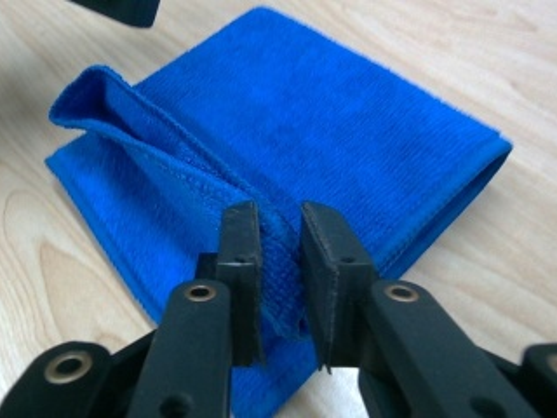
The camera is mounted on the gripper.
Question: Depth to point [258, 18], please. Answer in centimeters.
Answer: The camera sees point [258, 18] at a depth of 20 cm.

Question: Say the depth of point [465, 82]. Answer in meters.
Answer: The camera is separated from point [465, 82] by 0.21 m.

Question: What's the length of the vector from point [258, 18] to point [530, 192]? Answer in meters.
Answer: Straight-line distance, point [258, 18] to point [530, 192]: 0.15 m.

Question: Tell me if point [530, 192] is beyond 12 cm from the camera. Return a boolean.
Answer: true

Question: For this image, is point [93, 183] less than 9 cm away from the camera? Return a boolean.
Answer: false

